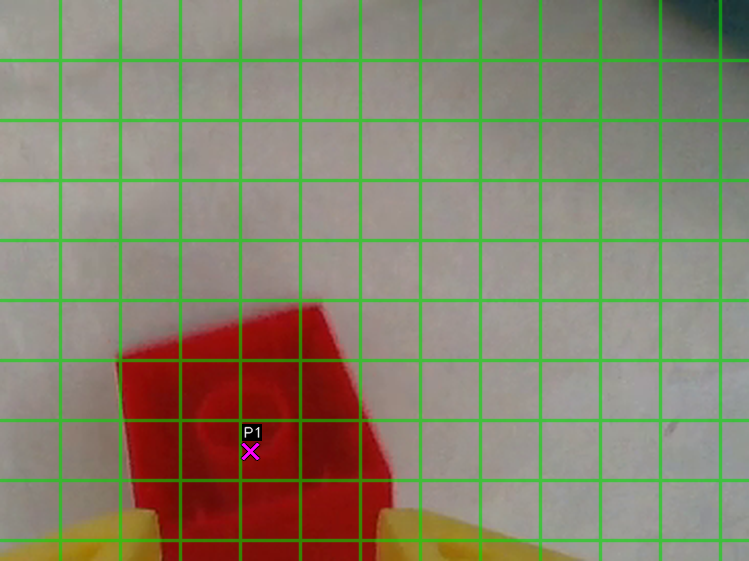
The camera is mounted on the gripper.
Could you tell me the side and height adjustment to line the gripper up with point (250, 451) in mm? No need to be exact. left by 2, up by 1
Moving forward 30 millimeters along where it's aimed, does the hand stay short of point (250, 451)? no
